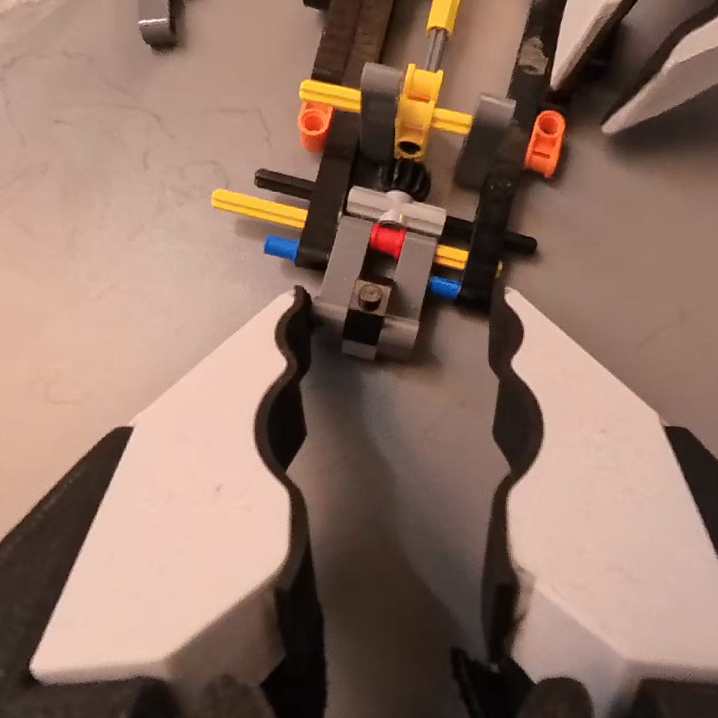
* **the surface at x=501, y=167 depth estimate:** 0.15 meters
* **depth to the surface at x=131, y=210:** 0.16 meters
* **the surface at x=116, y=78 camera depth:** 0.17 meters
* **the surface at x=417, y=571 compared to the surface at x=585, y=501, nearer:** the surface at x=585, y=501
